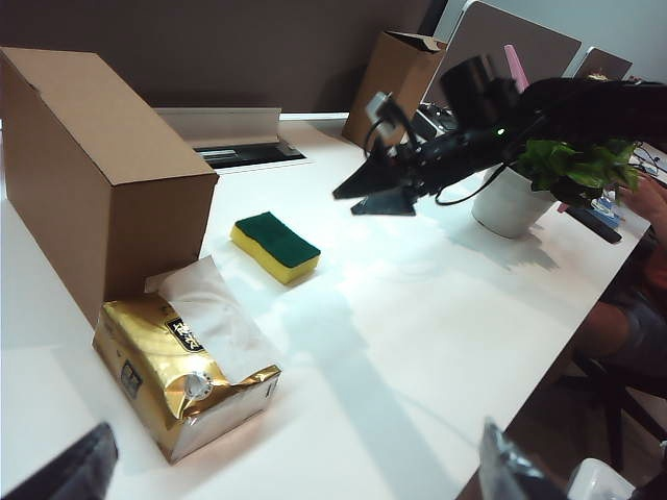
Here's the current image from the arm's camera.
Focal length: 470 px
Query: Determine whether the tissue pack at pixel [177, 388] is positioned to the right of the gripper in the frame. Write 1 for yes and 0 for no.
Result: 0
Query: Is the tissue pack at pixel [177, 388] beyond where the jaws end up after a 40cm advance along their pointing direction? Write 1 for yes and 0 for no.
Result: 0
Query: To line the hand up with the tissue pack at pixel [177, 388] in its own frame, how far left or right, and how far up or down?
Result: left 12.0cm, down 19.1cm
